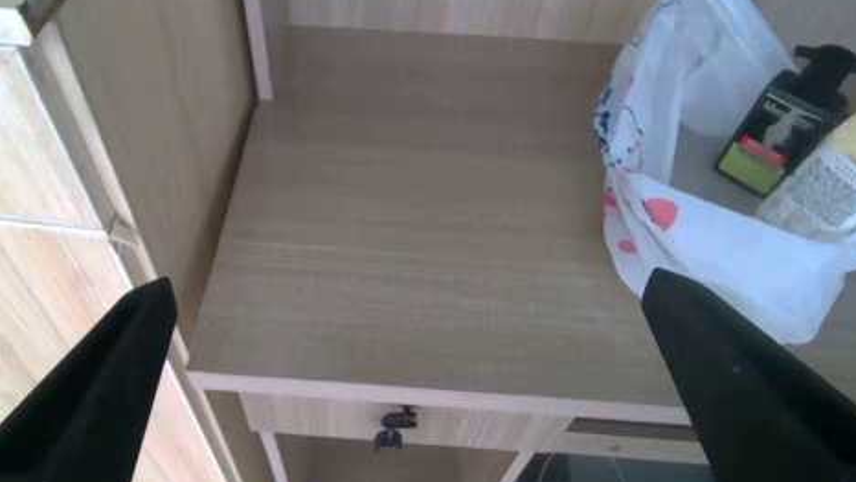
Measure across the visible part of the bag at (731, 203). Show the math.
True size: about 27.6 cm
Edge pixels: (624, 50), (818, 327)
Apparent size = sqrt((818 - 624)^2 + (327 - 50)^2) = 338 px
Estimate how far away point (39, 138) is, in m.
0.33
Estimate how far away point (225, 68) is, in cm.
54.4
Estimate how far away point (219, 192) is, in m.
0.57
